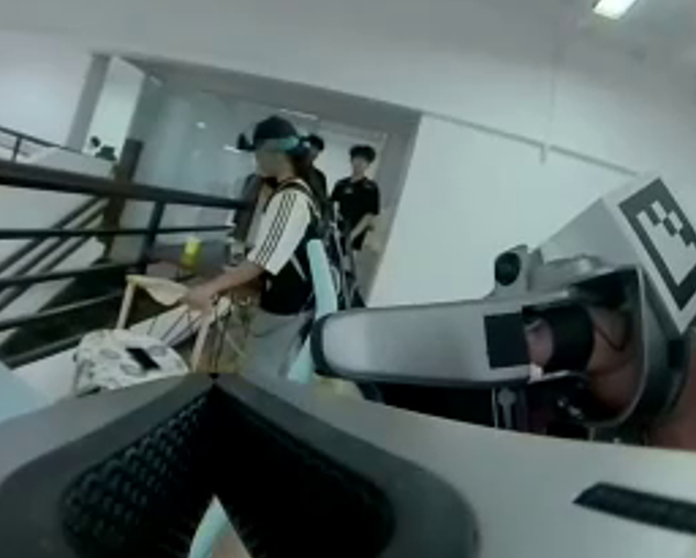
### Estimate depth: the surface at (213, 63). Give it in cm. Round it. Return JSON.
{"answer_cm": 334}

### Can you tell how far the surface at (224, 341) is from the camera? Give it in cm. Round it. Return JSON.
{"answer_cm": 306}

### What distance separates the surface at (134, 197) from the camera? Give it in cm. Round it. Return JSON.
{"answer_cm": 166}

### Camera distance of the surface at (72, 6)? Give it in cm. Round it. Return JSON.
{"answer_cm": 328}

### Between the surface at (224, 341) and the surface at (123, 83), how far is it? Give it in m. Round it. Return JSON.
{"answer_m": 3.99}

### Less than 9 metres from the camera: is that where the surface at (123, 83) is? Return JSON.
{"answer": true}

